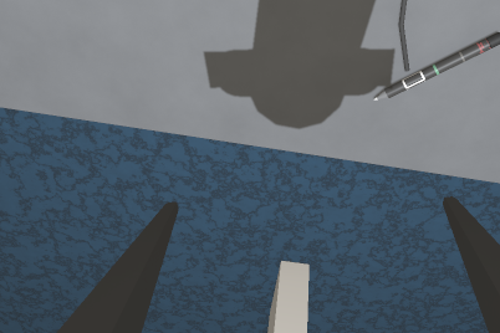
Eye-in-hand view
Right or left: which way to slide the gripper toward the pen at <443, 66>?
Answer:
Right.
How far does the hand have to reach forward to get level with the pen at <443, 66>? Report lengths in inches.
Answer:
9 in.
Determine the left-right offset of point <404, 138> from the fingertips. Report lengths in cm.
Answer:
Right: 11 cm.
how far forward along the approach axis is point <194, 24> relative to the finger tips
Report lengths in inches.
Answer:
9 in.
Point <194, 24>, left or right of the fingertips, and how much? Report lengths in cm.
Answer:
Left: 10 cm.
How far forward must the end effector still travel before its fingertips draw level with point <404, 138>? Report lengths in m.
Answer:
0.24 m.
